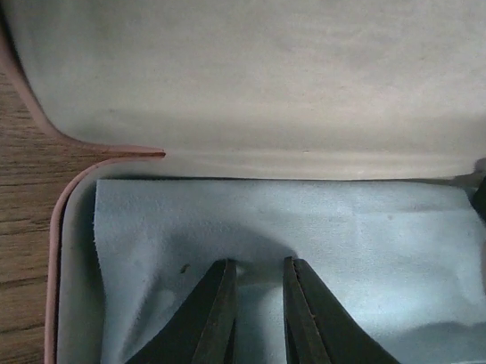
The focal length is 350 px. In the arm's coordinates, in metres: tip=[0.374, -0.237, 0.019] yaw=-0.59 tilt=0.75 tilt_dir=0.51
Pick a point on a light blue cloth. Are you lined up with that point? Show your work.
Light blue cloth: pixel (344, 230)
Where the gripper would land, going straight down: (260, 280)
Gap right in the picture ≈ 0.026 m
Gap up in the picture ≈ 0.013 m
Picture right, in the arm's axes = (cos(yaw), sin(yaw)) = (cos(-0.59), sin(-0.59)) = (0.831, -0.556)
Picture up, in the arm's axes = (-sin(yaw), cos(yaw)) = (0.556, 0.831)
Move = gap right * picture right + gap up * picture up = 0.026 * (0.831, -0.556) + 0.013 * (0.556, 0.831) = (0.029, -0.004) m
New position = tip + move = (0.374, -0.237) + (0.029, -0.004) = (0.403, -0.241) m
Length of the move = sqrt(0.029^2 + (-0.004)^2) = 0.029 m
Lined up (within 0.02 m)? 0.029 >= 0.02, so no
